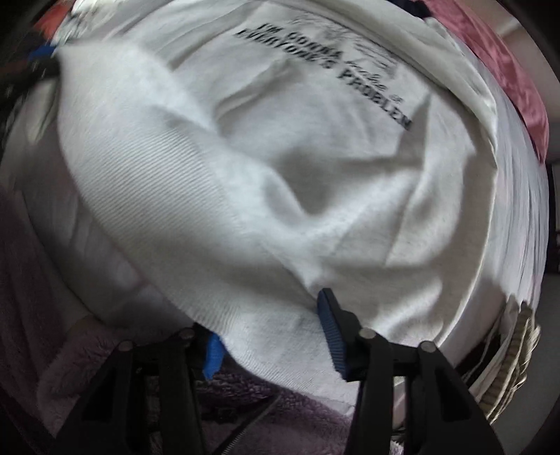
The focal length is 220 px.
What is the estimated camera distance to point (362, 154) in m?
0.169

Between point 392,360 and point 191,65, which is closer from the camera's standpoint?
point 392,360

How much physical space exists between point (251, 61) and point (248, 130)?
0.095 metres

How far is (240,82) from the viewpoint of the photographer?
171 millimetres

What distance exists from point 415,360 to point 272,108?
201mm

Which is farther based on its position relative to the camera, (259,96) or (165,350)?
(259,96)

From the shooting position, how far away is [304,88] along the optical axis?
170 mm

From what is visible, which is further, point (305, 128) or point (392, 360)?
point (305, 128)

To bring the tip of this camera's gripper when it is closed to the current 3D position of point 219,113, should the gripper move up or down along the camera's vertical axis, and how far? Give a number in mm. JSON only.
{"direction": "up", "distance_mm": 141}

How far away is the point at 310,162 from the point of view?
0.543ft

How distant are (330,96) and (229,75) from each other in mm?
103

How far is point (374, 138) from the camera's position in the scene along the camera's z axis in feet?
0.566

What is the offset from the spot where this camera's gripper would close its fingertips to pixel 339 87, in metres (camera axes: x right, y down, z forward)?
(0.063, -0.181, 0.046)

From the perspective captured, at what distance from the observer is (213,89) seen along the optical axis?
16.8 cm

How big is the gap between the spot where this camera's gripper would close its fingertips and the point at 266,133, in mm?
122

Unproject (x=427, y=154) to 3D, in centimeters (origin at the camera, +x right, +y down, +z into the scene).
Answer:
(16.1, -7.9, 17.3)

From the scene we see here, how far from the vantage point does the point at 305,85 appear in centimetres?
17.1

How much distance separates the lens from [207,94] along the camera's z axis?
0.549 ft

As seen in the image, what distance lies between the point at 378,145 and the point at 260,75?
135 millimetres

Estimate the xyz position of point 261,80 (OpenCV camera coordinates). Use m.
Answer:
(-0.015, -0.147, 0.173)

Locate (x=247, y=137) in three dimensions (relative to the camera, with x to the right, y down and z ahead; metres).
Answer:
(-0.024, -0.076, 0.163)

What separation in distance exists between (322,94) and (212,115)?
10.6 centimetres

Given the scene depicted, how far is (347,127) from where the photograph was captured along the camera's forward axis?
172mm

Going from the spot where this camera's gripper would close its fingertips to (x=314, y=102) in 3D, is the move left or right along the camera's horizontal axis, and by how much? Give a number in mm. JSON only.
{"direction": "right", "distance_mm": 35}

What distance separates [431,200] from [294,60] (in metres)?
0.203
